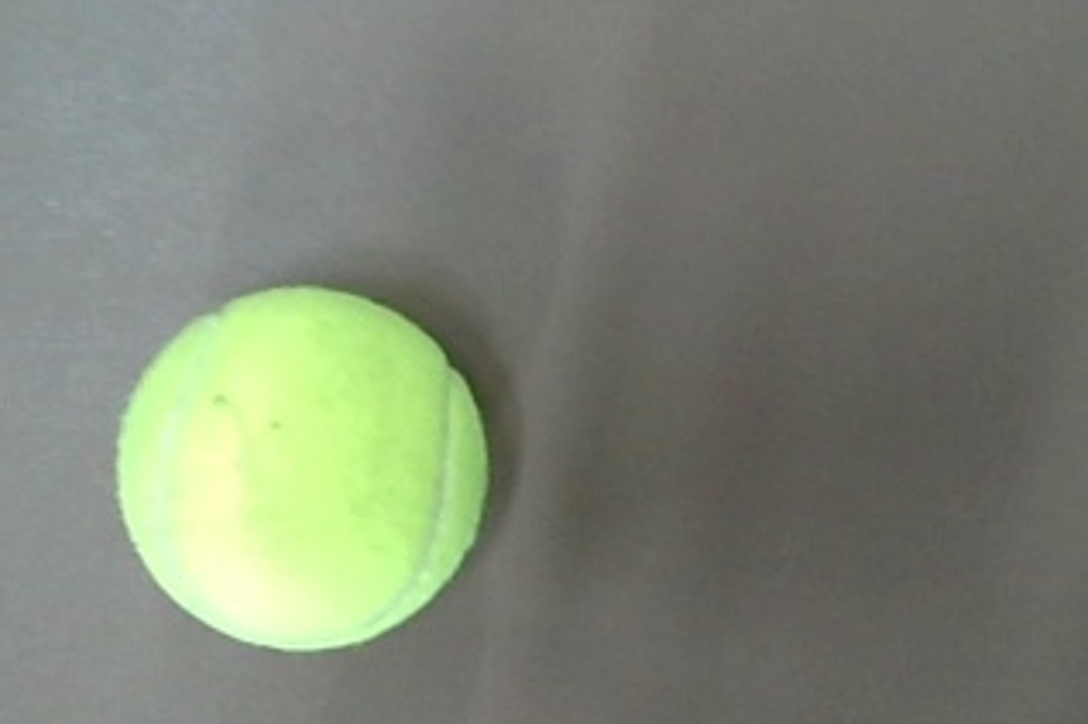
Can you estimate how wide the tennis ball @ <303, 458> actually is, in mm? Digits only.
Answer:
62
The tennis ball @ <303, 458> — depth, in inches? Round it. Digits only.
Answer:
8
